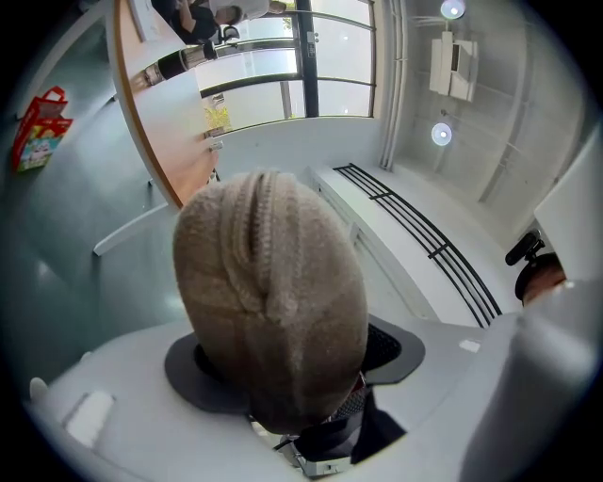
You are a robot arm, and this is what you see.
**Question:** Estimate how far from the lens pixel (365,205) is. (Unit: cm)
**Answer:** 254.3

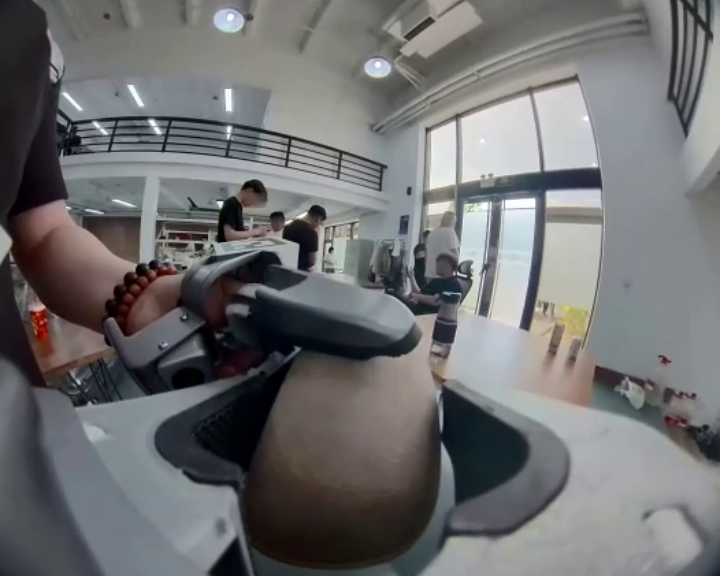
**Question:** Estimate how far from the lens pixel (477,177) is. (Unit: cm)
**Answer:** 328.8

